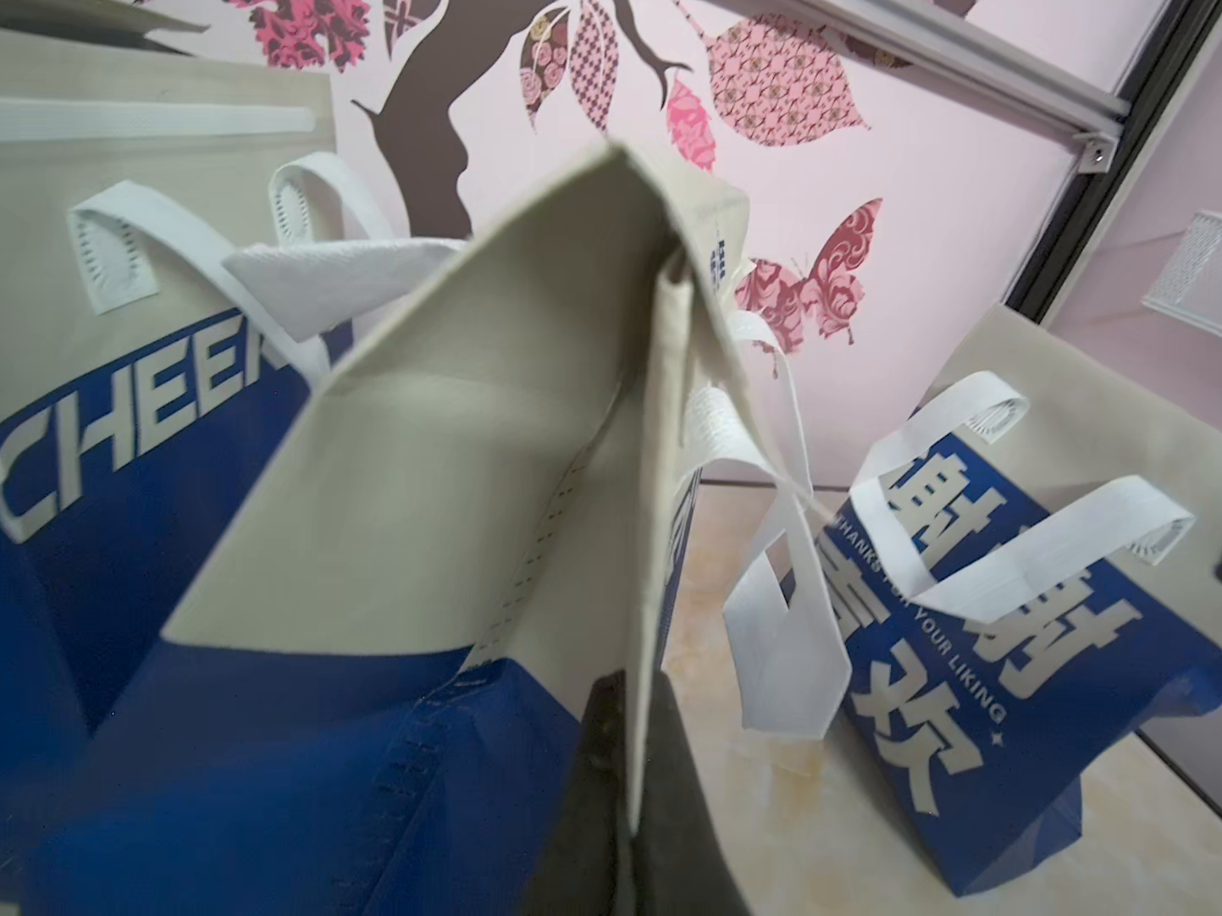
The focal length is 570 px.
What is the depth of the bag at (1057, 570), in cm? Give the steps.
Real size ≈ 23.4 cm
Edge pixels: (884, 773), (1189, 417)
Size in the image = √((1189 − 884)² + (773 − 417)²) = 469 px
Depth = focal length × real size ÷ size in the image = 570 × 23.4 ÷ 469 = 28.4 cm
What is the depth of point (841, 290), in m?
0.583
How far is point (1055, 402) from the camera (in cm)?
31.8
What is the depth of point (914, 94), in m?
0.510
